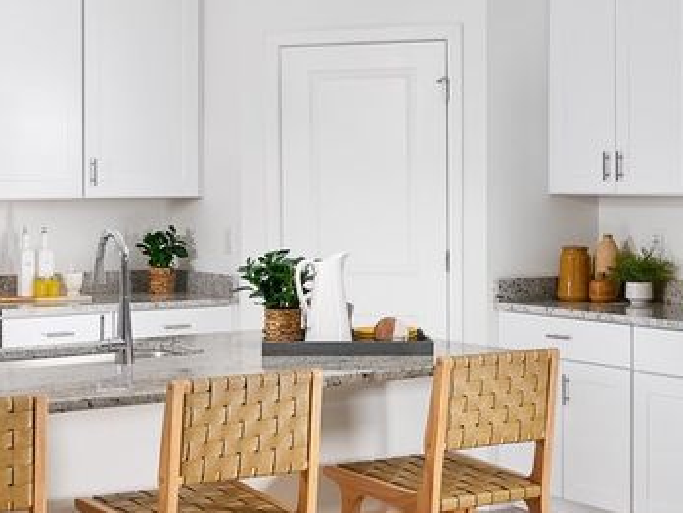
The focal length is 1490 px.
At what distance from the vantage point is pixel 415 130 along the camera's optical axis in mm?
6283

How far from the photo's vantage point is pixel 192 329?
6.49m

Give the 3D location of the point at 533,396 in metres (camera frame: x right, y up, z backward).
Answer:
(0.49, -0.36, -3.88)

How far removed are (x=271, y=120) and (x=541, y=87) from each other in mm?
1146

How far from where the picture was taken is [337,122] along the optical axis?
20.9 ft

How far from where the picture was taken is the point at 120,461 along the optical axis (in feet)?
12.4

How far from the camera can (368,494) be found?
390 cm

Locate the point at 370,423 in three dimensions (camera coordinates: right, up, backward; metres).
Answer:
(0.08, -0.48, -4.28)

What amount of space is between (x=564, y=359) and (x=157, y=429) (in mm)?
2514

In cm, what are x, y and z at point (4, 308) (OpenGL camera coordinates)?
(-138, -21, -604)

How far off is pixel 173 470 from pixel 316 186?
3.25 metres

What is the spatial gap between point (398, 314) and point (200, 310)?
2.85 feet

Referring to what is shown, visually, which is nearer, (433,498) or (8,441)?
(8,441)

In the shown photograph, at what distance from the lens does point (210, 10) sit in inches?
264

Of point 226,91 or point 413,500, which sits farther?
point 226,91

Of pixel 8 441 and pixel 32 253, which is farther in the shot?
pixel 32 253

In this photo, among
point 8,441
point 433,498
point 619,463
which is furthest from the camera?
point 619,463

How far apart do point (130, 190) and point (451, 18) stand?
1.59 meters

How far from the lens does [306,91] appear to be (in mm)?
6384

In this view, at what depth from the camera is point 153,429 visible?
3850 mm

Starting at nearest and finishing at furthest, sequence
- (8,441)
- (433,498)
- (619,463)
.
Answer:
1. (8,441)
2. (433,498)
3. (619,463)

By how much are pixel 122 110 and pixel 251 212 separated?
0.73 m

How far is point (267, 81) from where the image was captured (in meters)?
6.42
